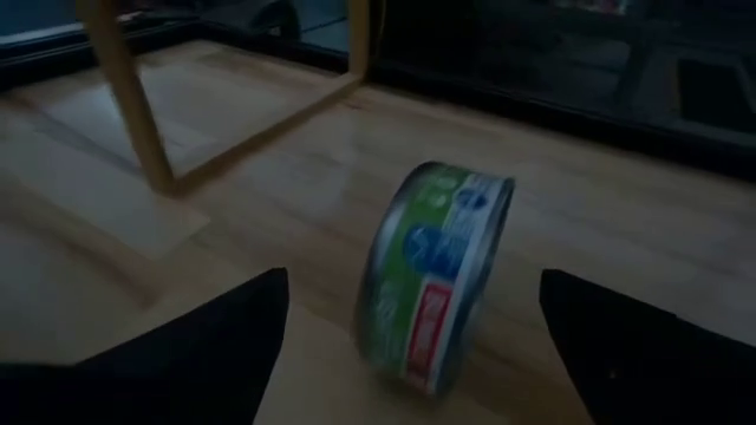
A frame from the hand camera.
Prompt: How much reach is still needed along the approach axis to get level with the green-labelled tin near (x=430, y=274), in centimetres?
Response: Approx. 0.6 cm.

